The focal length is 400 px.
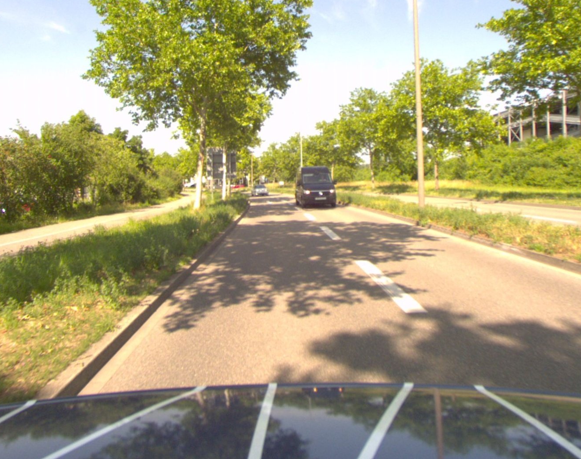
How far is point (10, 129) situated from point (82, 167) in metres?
3.79

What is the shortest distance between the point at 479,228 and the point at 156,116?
14175 millimetres

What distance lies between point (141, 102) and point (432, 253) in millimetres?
14566

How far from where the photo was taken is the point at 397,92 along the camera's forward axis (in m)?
32.6

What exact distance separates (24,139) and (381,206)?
57.0ft

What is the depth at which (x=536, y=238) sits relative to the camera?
30.2ft

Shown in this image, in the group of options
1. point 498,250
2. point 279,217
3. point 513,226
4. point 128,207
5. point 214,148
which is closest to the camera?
point 498,250

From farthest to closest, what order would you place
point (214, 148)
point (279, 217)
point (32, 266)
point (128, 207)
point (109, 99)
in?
1. point (214, 148)
2. point (128, 207)
3. point (279, 217)
4. point (109, 99)
5. point (32, 266)

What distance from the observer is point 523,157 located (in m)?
48.1

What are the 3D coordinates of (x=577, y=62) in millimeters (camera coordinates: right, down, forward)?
(11368, -6655, 15820)

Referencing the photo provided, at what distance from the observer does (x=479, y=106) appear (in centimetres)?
3220

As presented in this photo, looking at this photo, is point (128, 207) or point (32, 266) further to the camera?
point (128, 207)

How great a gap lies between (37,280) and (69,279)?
3.21 ft

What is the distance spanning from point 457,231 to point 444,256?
224 centimetres

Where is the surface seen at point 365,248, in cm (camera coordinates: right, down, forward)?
(179, 41, 1003)

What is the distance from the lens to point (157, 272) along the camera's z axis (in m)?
6.63

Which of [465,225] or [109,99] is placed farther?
[109,99]

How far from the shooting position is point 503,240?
890cm

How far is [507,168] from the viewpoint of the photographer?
49.8m

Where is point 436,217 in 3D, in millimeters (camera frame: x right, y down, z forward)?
(4464, -421, 12640)

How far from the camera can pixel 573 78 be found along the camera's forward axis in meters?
18.2

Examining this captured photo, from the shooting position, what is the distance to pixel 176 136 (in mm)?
31978

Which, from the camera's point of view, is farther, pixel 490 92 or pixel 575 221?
pixel 490 92
